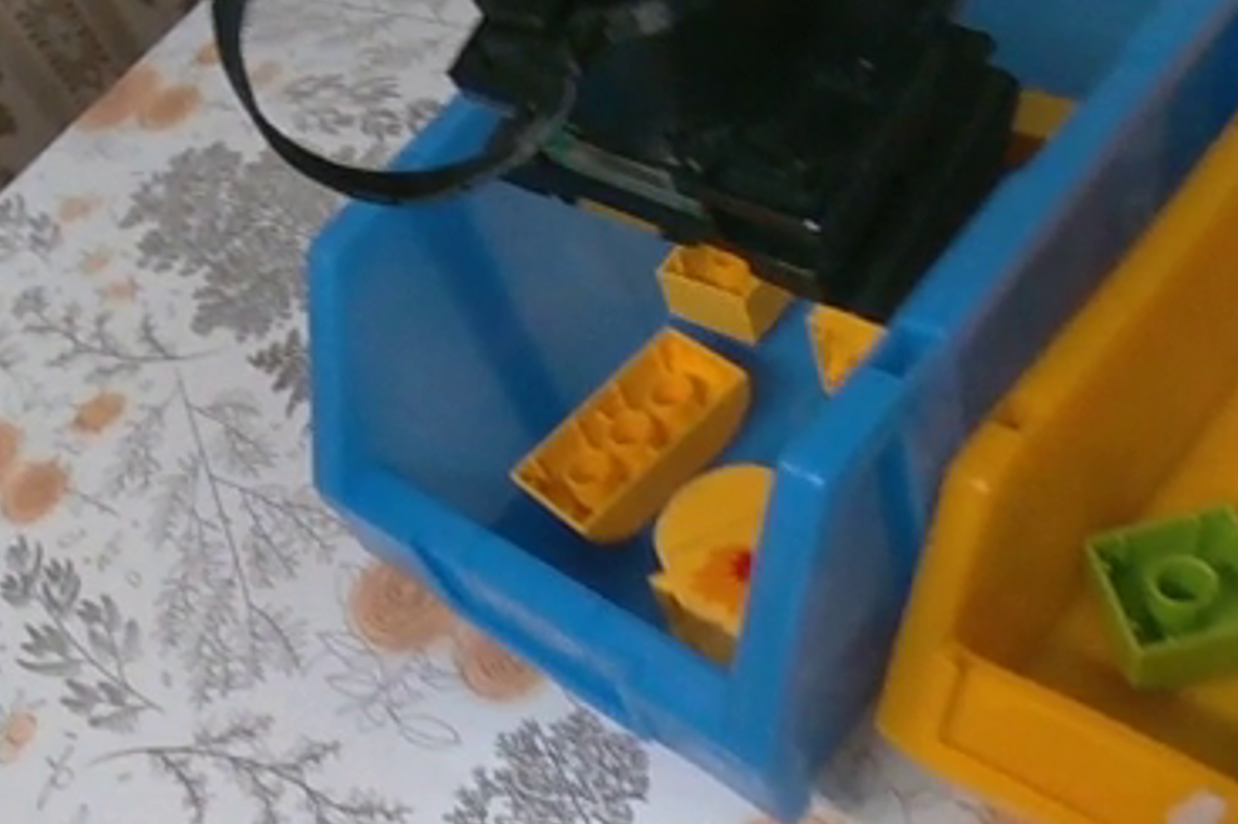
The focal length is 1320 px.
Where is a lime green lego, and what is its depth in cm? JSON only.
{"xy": [1189, 596], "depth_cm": 29.2}
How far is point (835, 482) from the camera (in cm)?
23.0
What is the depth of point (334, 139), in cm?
54.3
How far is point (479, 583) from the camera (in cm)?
32.4
